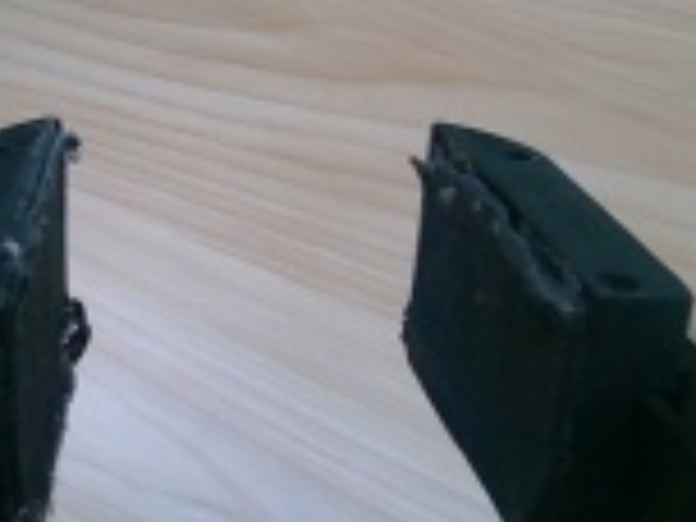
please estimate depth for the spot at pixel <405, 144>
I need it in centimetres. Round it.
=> Roughly 24 cm from the viewpoint.
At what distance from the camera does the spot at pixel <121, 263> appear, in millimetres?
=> The depth is 201 mm.
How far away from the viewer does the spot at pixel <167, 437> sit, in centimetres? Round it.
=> Maybe 18 cm.
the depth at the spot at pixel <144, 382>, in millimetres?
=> 184 mm from the camera.
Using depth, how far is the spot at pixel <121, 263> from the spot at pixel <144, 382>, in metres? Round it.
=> 0.03 m
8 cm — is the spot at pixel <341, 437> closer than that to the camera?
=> no
